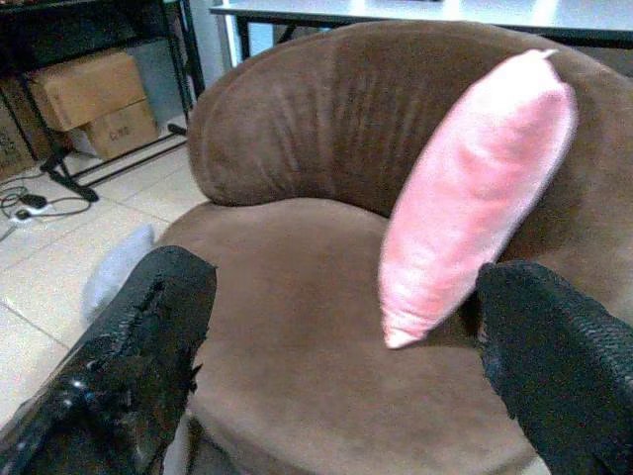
<question>What is the Euclidean distance between the pink pillow at (x=475, y=198) and pixel (x=540, y=255)?</question>
<answer>5 inches</answer>
<question>For this image, determine the depth of pixel (x=262, y=418).</question>
<answer>20 inches</answer>
<question>Please estimate how far pixel (x=415, y=276) lies from pixel (x=262, y=418).</question>
<answer>10 inches</answer>
<question>Distance of the pink pillow at (x=475, y=198) from the lens?</question>
<answer>18 inches</answer>
<question>I want to know how far pixel (x=451, y=377) is from the camera.</question>
<answer>21 inches</answer>
<question>hey which is further back, pixel (x=110, y=275) or pixel (x=415, y=276)</question>
<answer>pixel (x=110, y=275)</answer>
<question>the depth at pixel (x=540, y=255)?</question>
<answer>19 inches</answer>
